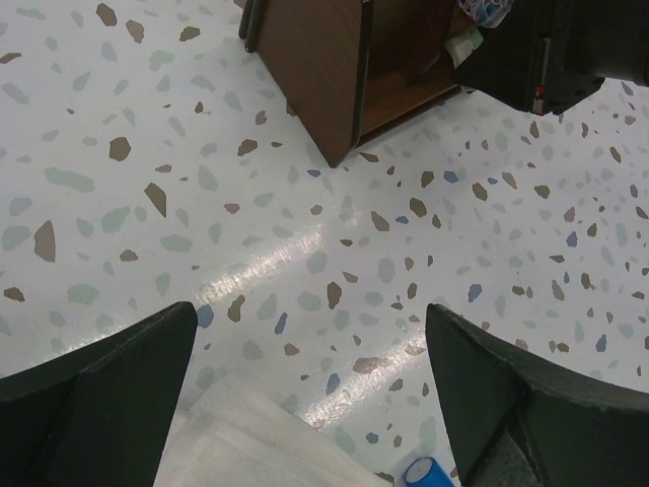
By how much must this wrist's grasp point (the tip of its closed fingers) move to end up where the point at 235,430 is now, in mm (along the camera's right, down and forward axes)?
(-48, 85, 85)

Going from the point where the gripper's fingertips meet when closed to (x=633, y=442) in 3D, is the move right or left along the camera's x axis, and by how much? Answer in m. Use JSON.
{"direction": "right", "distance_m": 0.047}

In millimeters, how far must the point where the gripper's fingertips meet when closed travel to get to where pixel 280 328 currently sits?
146

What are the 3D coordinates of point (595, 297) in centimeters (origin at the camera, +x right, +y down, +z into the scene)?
(26.0, 5.0, 38.5)

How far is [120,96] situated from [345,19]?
7.01 inches

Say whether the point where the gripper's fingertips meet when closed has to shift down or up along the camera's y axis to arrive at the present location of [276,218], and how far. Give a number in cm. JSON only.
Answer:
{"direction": "up", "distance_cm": 4.6}

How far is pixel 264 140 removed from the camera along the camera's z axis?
318mm

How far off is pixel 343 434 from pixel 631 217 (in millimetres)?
389

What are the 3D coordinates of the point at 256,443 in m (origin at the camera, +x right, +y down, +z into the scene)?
(-0.045, 0.117, 0.233)

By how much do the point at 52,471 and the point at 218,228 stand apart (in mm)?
228

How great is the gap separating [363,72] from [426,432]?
0.861ft

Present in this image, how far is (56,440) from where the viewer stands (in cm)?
7.1

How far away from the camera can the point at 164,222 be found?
280 mm

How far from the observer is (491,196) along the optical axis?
0.375 metres

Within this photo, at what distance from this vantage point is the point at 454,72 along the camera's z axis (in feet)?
1.065

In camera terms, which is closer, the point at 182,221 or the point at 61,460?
the point at 61,460

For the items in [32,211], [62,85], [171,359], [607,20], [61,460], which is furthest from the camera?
[62,85]

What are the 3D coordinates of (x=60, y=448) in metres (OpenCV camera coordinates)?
(-0.050, 0.037, 0.072)

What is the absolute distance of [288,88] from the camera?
1.050 feet

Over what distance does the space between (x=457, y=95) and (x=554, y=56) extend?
0.167 meters

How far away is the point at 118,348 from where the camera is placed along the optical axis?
97mm

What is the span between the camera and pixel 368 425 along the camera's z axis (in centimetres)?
28.9

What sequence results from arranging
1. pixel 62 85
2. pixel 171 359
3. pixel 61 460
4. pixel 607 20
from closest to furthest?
pixel 61 460, pixel 171 359, pixel 607 20, pixel 62 85

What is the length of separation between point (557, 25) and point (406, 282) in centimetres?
19.8

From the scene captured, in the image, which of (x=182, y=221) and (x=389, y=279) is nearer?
(x=182, y=221)

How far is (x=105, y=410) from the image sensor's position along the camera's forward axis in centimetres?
8.7

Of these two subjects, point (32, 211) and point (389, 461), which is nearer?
point (32, 211)
